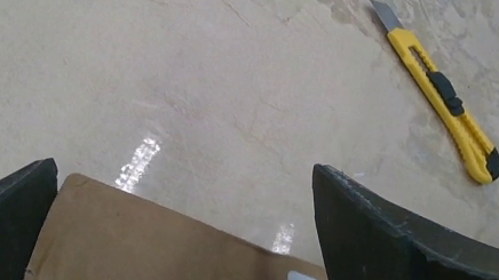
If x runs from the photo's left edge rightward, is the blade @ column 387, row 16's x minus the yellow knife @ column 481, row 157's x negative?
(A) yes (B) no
A
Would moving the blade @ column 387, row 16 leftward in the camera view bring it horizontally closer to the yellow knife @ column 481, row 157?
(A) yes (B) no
B
